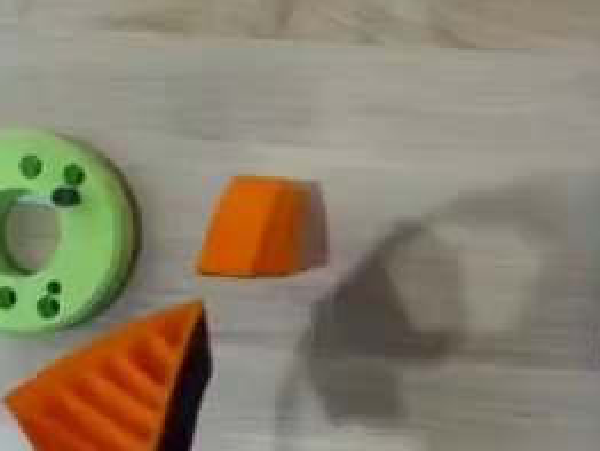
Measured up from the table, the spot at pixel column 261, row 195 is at 5.8 cm.
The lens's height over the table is 37.0 cm.
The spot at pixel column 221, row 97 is 0.0 cm above the table.
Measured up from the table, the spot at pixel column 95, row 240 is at 2.1 cm.
